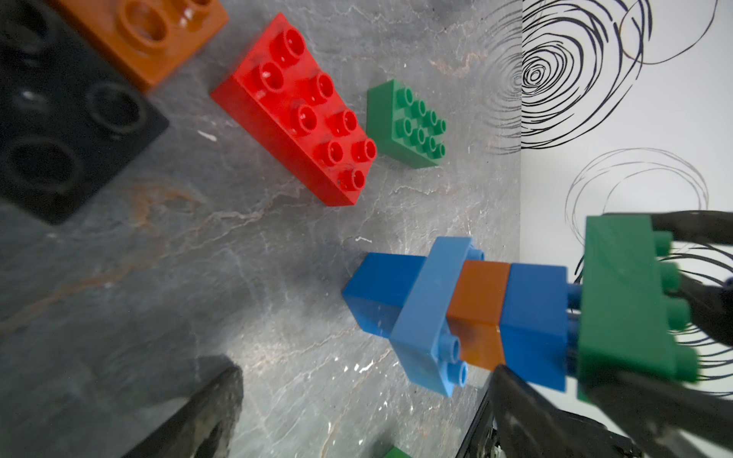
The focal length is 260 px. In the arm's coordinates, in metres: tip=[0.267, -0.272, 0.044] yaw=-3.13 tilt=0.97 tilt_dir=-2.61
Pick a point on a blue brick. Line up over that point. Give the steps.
Blue brick: at (533, 325)
Spot straight below the gripper: (299, 345)
Gap right in the image ≈ 0.031 m
Gap up in the image ≈ 0.021 m
Image right, in the arm's axes = (cos(yaw), sin(yaw)) = (cos(-3.13), sin(-3.13)) = (-1.000, -0.012)
Image up, in the arm's axes = (-sin(yaw), cos(yaw)) = (0.012, -1.000)
Move = gap right × image right + gap up × image up = 0.031 × (-1.000, -0.012) + 0.021 × (0.012, -1.000) = (-0.031, -0.021) m
Goal = tip + move = (0.267, -0.272) + (-0.031, -0.021) = (0.236, -0.293) m
Distance to move = √((-0.031)² + (-0.021)²) = 0.037 m
Lined up to begin with (within 0.02 m)? 0.037 ≥ 0.02, so no
